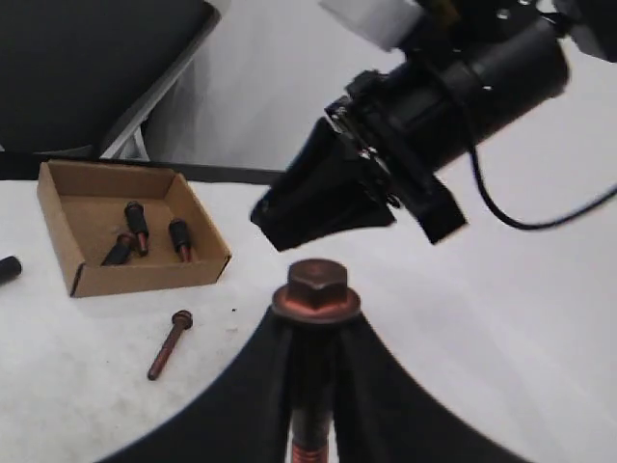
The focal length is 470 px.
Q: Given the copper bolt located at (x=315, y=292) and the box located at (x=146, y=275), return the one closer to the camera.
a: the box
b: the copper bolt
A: b
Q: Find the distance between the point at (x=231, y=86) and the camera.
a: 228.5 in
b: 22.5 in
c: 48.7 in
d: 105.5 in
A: c
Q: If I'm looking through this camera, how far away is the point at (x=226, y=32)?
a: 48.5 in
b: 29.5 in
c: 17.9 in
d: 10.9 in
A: a
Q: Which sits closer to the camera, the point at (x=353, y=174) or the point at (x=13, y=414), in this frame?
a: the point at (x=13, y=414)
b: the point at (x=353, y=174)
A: b
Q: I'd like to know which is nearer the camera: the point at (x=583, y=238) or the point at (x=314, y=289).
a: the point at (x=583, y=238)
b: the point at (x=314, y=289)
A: b
